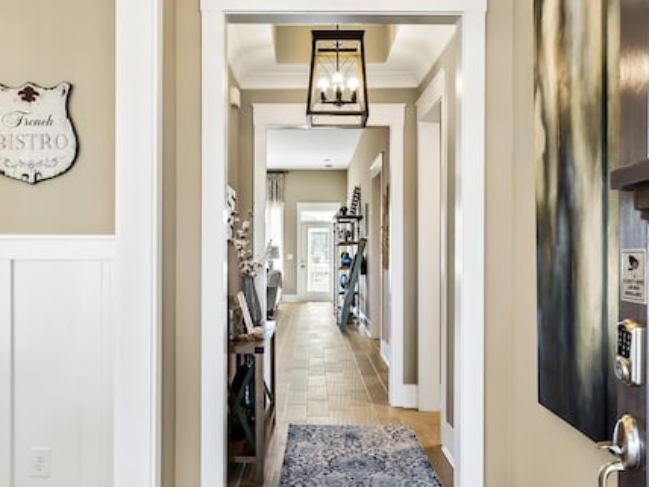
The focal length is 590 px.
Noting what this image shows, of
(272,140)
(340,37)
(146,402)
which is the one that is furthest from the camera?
(272,140)

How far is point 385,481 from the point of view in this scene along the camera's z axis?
325cm

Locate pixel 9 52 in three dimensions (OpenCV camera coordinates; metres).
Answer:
(-1.39, -0.85, 2.55)

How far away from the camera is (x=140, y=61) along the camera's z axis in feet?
7.52

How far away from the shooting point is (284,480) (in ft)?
10.7

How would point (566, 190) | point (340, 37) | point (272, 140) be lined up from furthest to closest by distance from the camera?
point (272, 140), point (340, 37), point (566, 190)

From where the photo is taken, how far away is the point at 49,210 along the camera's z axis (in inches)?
101

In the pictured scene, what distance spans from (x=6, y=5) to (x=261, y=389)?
2.23 meters

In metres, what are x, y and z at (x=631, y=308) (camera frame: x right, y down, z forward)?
(0.48, 0.10, 0.93)

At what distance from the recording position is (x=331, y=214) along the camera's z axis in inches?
549

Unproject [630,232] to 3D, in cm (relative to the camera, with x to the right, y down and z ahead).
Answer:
(48, -2, 95)

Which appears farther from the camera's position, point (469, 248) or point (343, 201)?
point (343, 201)

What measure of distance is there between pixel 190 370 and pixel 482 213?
1.47 meters

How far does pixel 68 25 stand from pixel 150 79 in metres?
0.60

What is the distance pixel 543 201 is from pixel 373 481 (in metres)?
1.87

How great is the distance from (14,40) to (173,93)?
0.74 metres

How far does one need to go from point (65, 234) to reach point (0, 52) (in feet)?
2.82

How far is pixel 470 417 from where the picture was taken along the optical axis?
2627 mm

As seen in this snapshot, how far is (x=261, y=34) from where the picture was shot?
4.02 meters

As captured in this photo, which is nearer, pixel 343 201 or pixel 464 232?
pixel 464 232

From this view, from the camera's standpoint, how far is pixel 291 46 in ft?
15.4

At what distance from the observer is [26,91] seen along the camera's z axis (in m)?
2.53

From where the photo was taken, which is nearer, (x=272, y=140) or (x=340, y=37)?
(x=340, y=37)
